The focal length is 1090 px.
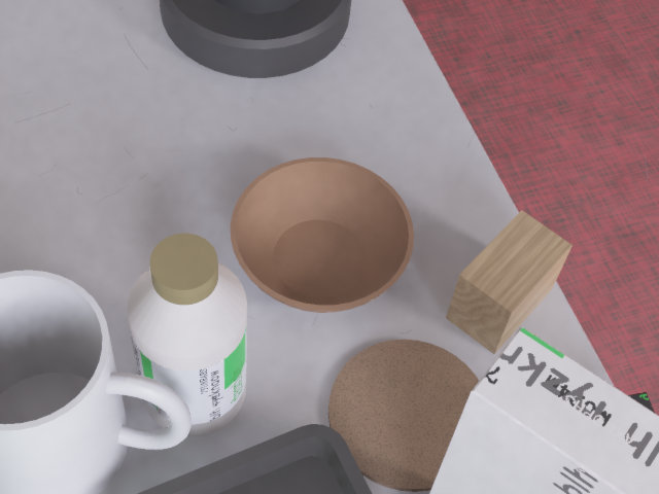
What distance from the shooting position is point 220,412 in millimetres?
563

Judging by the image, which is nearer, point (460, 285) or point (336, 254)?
point (460, 285)

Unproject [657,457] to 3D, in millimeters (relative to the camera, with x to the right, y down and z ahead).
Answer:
(118, 76, 394)

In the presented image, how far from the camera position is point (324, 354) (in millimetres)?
608

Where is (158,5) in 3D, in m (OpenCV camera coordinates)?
(-0.117, -0.164, 0.745)

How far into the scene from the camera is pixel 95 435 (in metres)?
0.51

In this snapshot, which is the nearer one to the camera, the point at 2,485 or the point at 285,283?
the point at 2,485

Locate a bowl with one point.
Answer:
(321, 234)

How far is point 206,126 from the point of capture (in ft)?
2.27

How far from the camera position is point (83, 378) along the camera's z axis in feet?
1.92

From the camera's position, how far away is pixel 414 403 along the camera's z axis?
1.938 ft

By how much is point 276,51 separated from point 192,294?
257 millimetres

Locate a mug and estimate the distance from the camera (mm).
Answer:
(51, 376), 585 mm

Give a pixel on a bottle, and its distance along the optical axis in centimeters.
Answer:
[191, 330], 49.6 centimeters

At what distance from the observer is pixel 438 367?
604mm

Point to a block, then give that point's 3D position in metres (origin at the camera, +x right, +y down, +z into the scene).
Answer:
(507, 281), at (0.095, 0.018, 0.586)

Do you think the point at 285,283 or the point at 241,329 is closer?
the point at 241,329

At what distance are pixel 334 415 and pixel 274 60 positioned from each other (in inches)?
9.50

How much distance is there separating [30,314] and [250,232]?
0.14 metres

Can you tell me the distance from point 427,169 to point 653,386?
31.53 inches

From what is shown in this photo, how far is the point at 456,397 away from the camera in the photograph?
1.950 feet
